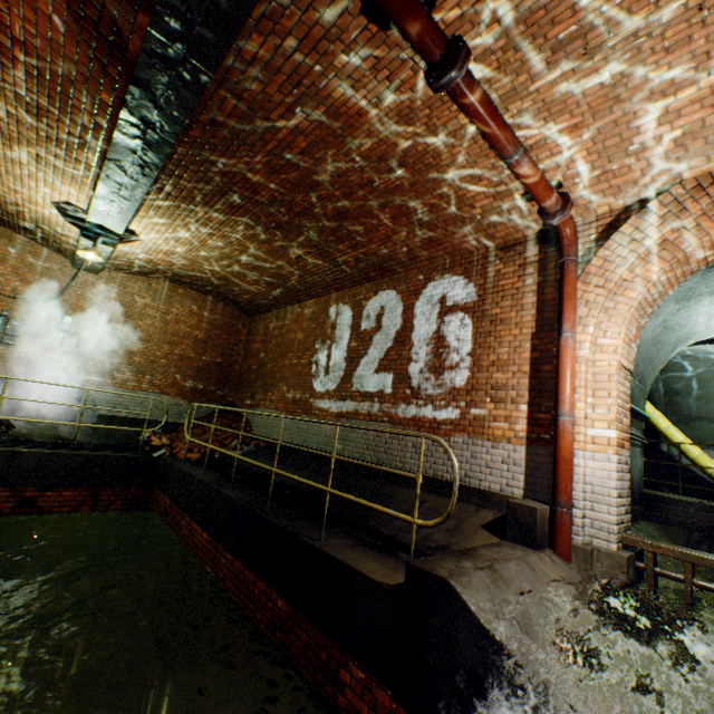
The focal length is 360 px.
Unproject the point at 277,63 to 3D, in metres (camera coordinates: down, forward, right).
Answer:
(-2.78, 3.37, -0.75)

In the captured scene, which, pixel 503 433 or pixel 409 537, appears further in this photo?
pixel 503 433

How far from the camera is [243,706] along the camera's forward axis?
4.20 metres

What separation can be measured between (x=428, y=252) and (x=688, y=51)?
3792 millimetres

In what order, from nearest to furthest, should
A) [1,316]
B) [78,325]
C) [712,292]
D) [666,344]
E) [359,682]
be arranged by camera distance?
[359,682], [712,292], [666,344], [1,316], [78,325]

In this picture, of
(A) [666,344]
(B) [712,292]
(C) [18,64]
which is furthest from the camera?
(A) [666,344]

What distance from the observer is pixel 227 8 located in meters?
2.76

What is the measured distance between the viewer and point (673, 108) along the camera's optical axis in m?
3.43

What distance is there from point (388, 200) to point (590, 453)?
14.4 feet

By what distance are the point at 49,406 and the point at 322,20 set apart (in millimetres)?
10131

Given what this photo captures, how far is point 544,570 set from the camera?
11.3ft

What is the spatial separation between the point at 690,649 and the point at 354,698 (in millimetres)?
2776

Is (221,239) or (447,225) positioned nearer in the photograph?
(447,225)

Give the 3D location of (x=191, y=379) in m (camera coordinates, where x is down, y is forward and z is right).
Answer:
(0.71, 11.02, -5.12)

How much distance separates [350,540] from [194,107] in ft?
16.5

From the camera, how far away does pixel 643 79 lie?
3.28 meters

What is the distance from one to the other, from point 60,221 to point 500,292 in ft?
28.2

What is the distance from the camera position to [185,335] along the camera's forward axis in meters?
11.0

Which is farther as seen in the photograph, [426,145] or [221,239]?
[221,239]

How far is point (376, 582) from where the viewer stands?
3148 mm

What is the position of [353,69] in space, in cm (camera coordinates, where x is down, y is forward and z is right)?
(-279, 346, -4)

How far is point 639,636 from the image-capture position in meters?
2.92

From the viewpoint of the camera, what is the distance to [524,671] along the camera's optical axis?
2.17m
